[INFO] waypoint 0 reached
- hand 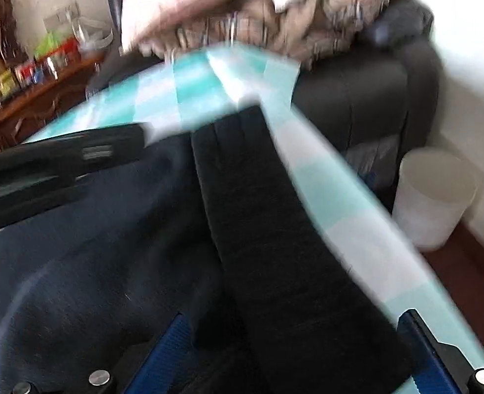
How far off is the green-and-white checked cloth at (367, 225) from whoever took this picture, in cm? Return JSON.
{"value_cm": 18.8}

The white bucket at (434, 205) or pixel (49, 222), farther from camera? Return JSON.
{"value": "white bucket at (434, 205)"}

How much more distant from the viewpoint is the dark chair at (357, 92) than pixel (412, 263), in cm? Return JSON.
{"value_cm": 47.5}

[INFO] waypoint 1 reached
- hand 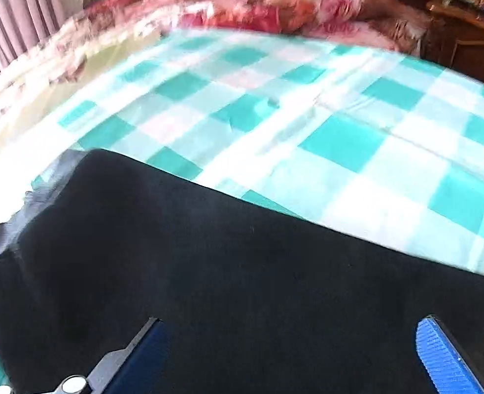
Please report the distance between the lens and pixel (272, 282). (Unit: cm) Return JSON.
{"value_cm": 16.4}

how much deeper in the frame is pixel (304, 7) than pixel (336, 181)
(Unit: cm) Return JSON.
{"value_cm": 43.8}

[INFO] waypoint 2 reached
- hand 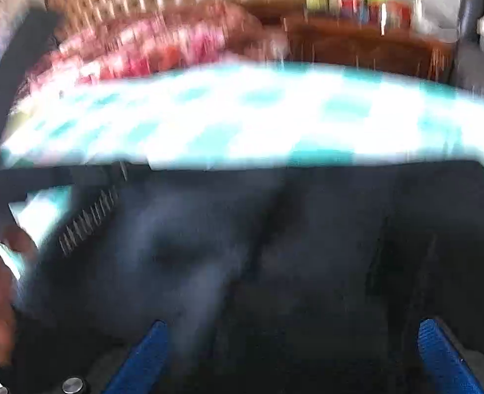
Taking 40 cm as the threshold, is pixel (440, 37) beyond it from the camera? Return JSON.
{"value": true}

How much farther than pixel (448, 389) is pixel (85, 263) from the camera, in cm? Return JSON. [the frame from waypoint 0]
{"value_cm": 12.4}

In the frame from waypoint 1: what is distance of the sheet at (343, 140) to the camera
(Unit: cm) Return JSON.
{"value_cm": 24.7}

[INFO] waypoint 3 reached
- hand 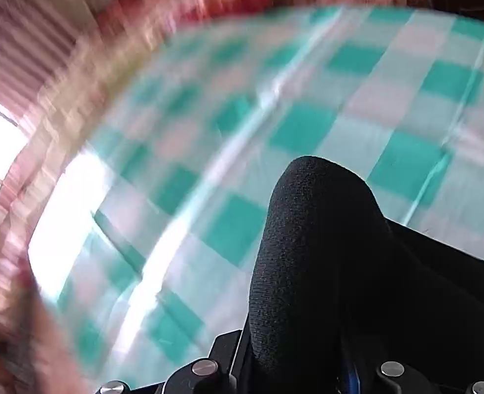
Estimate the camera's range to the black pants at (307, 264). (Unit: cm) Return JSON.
{"value_cm": 9.5}

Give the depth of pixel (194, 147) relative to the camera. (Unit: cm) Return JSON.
{"value_cm": 36.6}

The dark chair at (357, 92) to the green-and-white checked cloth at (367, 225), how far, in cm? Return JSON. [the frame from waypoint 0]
{"value_cm": 55.3}

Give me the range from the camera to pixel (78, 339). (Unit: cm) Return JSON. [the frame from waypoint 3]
{"value_cm": 34.4}

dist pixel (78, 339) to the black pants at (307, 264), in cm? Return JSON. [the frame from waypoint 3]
{"value_cm": 39.3}

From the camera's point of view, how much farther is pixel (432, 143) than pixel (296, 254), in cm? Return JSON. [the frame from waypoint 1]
{"value_cm": 6.4}

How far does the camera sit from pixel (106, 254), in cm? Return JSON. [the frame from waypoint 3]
{"value_cm": 37.0}

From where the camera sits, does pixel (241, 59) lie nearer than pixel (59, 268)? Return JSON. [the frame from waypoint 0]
{"value": false}

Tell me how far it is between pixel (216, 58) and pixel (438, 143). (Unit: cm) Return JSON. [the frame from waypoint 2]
{"value_cm": 86.6}

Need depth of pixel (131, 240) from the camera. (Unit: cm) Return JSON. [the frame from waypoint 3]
{"value_cm": 35.0}

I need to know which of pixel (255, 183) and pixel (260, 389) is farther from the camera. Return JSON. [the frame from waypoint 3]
{"value": "pixel (255, 183)"}

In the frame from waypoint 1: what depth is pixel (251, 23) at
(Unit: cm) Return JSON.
{"value_cm": 61.2}

